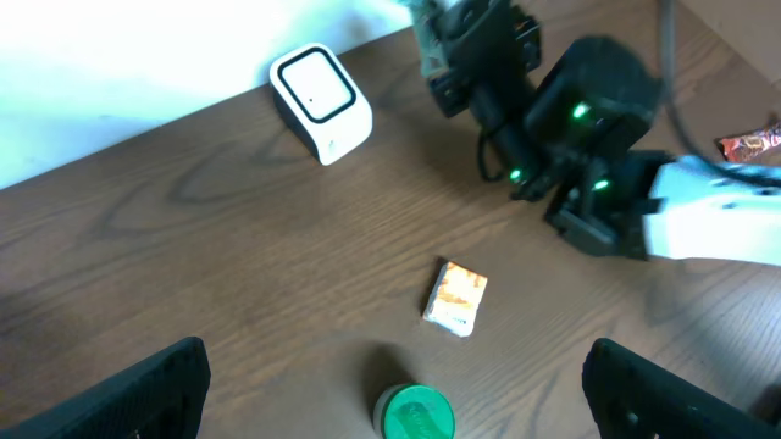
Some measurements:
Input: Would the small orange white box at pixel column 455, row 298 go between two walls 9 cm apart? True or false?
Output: True
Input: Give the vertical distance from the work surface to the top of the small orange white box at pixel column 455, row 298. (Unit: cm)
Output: 3.2 cm
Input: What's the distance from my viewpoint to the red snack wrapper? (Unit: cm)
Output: 66.7 cm
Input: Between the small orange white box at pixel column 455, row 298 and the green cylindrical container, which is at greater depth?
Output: The small orange white box
